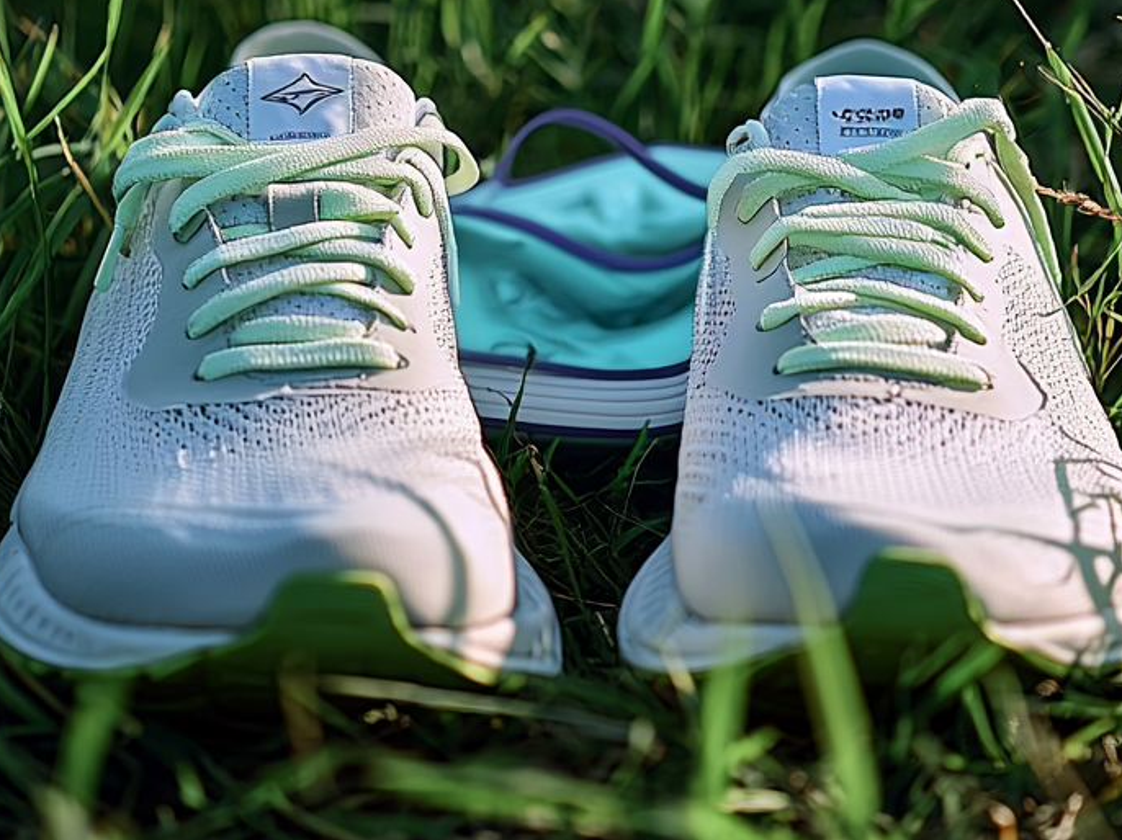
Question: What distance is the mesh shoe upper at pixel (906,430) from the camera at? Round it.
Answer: 0.49 m

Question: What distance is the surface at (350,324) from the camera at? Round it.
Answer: 0.51 m

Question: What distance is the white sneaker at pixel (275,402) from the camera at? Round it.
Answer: 0.49 m

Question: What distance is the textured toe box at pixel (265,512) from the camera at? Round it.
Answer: 0.46 m

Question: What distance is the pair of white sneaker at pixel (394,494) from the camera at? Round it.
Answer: 0.47 m

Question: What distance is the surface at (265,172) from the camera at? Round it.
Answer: 0.53 m

